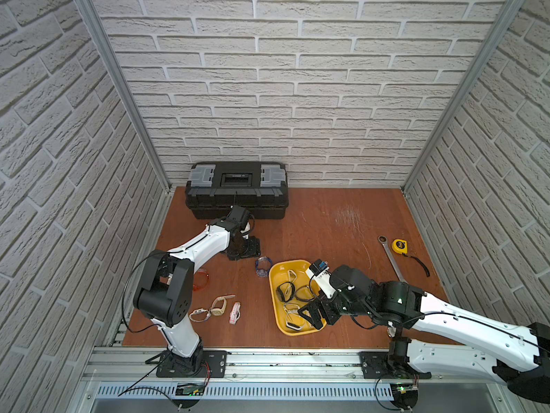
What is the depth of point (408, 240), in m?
1.04
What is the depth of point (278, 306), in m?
0.86
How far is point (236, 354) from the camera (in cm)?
79.0
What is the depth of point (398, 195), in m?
1.21
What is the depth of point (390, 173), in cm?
122.5
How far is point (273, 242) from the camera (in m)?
1.04
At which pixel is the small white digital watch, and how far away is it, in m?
(199, 310), 0.833 m
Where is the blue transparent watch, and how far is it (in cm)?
(263, 263), 97.1 cm
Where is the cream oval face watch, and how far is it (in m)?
(289, 325), 0.814 m
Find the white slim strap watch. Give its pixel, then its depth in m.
(292, 276), 0.911 m
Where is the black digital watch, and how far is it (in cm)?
(285, 291), 88.6 cm
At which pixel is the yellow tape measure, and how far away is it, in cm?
(400, 246), 99.6 cm
